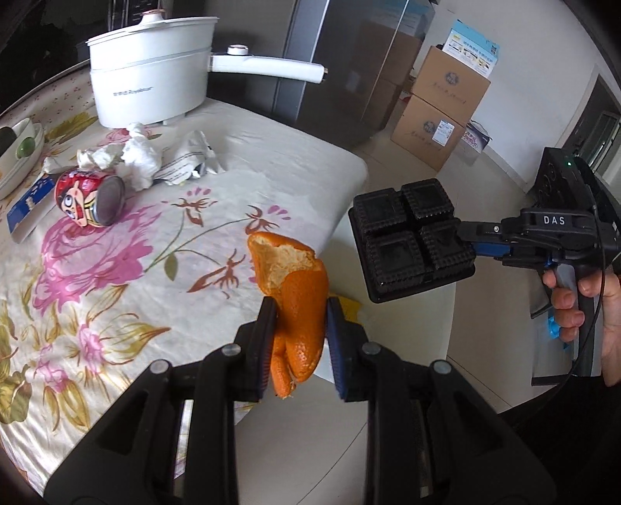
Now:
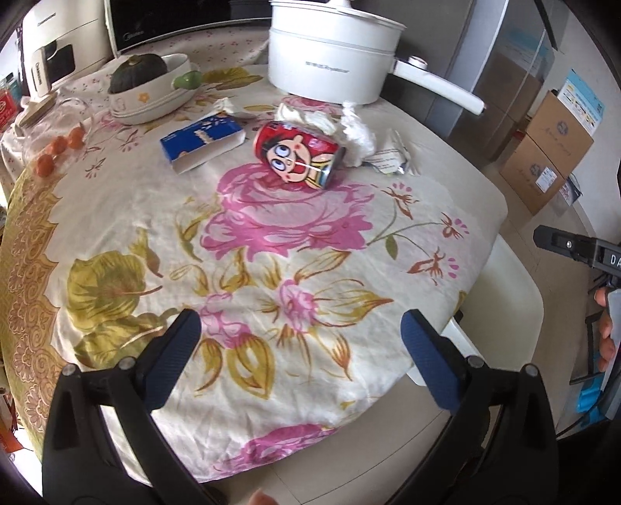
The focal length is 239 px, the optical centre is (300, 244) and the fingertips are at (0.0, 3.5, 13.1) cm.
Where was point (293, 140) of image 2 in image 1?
[73, 187]
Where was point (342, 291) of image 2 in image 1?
[120, 328]
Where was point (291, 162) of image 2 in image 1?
[74, 209]
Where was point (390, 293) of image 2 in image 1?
[166, 320]
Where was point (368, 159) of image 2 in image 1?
[159, 175]
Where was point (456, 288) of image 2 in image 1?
[259, 295]
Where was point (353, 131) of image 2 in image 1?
[129, 154]
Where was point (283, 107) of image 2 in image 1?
[79, 153]
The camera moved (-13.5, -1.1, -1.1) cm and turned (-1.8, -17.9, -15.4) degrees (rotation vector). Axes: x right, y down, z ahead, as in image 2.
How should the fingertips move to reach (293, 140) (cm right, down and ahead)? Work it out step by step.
Match in image 1: (73, 187)
Lens distortion: too large to triangulate
Depth by eye ≈ 21.2 cm
Right of the camera ≈ -0.6 cm
Down from the camera ≈ -9.9 cm
Offset = (right, down, depth) - fingertips = (-0.6, -9.9, 21.2) - (0.0, 3.5, 13.1) = (-0.6, -13.4, 8.1) cm
Is that point where the fingertips would close? no
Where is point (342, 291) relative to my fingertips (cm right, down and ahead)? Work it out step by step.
Match in image 1: (120, 328)
Lens distortion: too large to triangulate
Depth by eye ≈ 18.6 cm
Right of the camera ≈ 3.4 cm
Down from the camera ≈ 3.8 cm
Offset = (right, down, depth) - fingertips = (3.4, 3.8, 18.6) - (0.0, 3.5, 13.1) = (3.4, 0.3, 5.5) cm
Is that point where the fingertips would close? no
